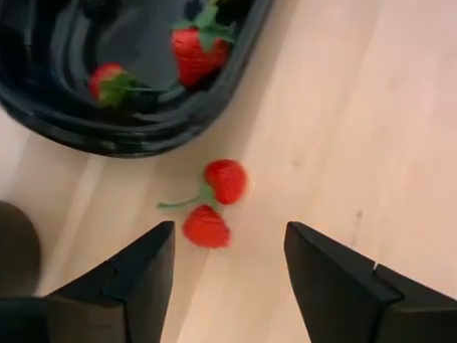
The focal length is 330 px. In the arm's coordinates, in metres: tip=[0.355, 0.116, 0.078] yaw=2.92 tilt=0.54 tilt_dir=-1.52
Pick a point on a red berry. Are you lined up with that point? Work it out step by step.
Red berry: pixel (205, 228)
Going straight down, the gripper lands at: (243, 237)
Error right in the image: about -0.020 m
Error up in the image: about 0.005 m
Image right, in the arm's axes = (cos(yaw), sin(yaw)) = (cos(2.92), sin(2.92)) = (-0.976, 0.220)
Image up, in the arm's axes = (-sin(yaw), cos(yaw)) = (-0.220, -0.976)
Move = error right * image right + error up * image up = -0.020 * (-0.976, 0.220) + 0.005 * (-0.220, -0.976) = (0.018, -0.009) m
Goal = tip + move = (0.355, 0.116) + (0.018, -0.009) = (0.373, 0.107) m
Distance to move = sqrt(0.018^2 + (-0.009)^2) = 0.02012 m
Lined up (within 0.02 m)? 0.02012 >= 0.02, so no
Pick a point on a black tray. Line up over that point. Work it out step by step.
Black tray: pixel (44, 46)
Going straight down, the gripper lands at: (243, 237)
Error right in the image: about -0.124 m
Error up in the image: about 0.122 m
Image right, in the arm's axes = (cos(yaw), sin(yaw)) = (cos(2.92), sin(2.92)) = (-0.976, 0.220)
Image up, in the arm's axes = (-sin(yaw), cos(yaw)) = (-0.220, -0.976)
Move = error right * image right + error up * image up = -0.124 * (-0.976, 0.220) + 0.122 * (-0.220, -0.976) = (0.094, -0.146) m
Goal = tip + move = (0.355, 0.116) + (0.094, -0.146) = (0.449, -0.030) m
Distance to move = sqrt(0.094^2 + (-0.146)^2) = 0.174 m
Lined up to begin with (within 0.02 m)? 0.174 >= 0.02, so no
